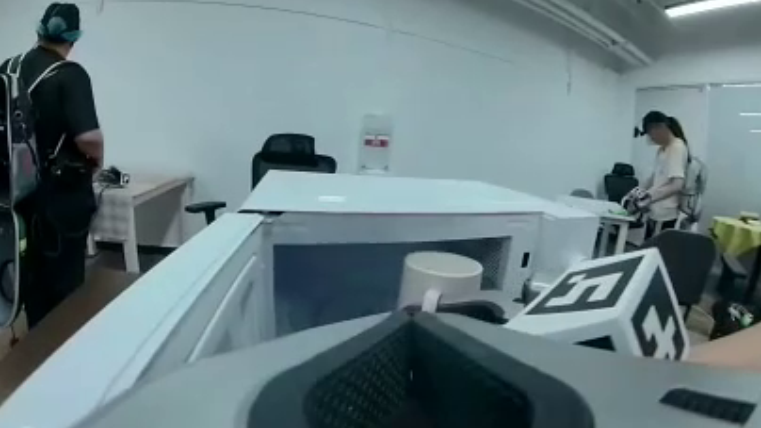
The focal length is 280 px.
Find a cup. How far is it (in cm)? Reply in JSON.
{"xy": [441, 279], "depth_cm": 25.6}
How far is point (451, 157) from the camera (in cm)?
273.5
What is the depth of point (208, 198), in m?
2.039
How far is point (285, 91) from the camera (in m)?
2.172
